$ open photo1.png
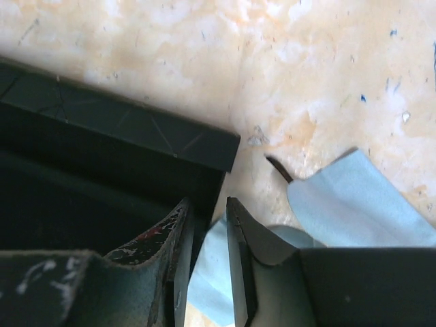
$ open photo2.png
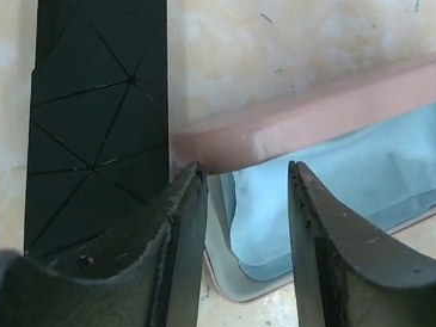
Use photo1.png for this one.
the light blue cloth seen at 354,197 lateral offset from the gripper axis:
right 8.2 centimeters
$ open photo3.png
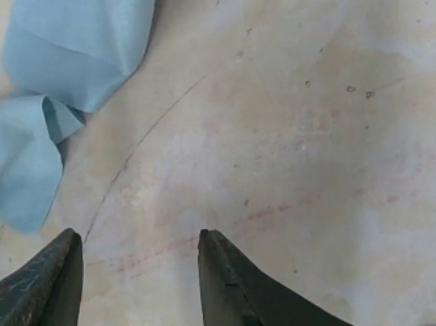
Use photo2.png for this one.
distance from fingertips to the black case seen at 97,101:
6.9 centimeters
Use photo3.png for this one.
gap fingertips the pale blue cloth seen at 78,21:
8.8 centimeters
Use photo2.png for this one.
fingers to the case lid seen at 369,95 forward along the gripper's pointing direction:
2.8 centimeters
